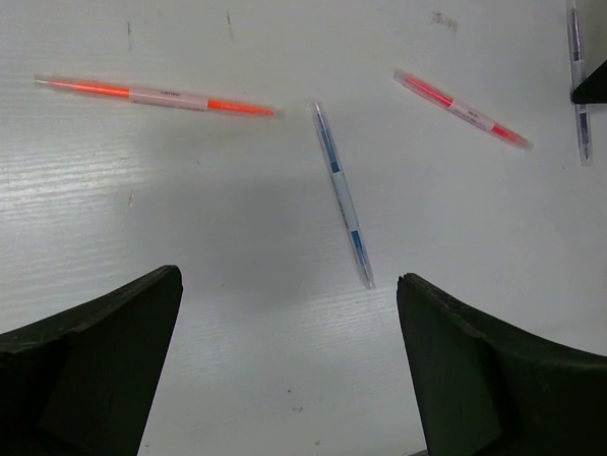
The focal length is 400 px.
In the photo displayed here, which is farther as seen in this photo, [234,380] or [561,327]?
[561,327]

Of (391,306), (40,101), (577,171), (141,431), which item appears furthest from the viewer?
(577,171)

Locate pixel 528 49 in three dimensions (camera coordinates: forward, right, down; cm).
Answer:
(35.2, 19.9, -15.8)

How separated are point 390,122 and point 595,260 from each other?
0.943ft

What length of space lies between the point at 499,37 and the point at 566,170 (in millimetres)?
148

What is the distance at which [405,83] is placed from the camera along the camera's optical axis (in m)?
0.317

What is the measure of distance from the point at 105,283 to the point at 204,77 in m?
0.152

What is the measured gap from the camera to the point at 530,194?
377 millimetres

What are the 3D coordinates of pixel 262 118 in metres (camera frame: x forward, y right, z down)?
(0.284, -0.029, -0.077)

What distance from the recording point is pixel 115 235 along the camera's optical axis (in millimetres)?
263

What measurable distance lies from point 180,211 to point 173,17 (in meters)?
0.125

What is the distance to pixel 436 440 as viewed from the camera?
10.5 cm

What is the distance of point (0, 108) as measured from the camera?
23.2 cm

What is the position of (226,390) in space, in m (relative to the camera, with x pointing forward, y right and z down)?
(0.304, -0.059, 0.125)

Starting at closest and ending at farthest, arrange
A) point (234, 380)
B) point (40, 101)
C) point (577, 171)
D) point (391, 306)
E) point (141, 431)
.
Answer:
point (141, 431), point (40, 101), point (234, 380), point (391, 306), point (577, 171)

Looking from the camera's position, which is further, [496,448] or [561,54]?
[561,54]

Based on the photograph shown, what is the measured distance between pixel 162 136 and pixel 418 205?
0.208m

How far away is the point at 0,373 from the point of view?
0.062 meters

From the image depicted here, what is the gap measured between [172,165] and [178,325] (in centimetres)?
11.3

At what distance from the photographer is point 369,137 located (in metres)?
0.313

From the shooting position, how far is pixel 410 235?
0.339 meters

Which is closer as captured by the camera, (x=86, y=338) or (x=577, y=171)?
(x=86, y=338)

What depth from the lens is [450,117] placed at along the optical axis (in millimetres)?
335
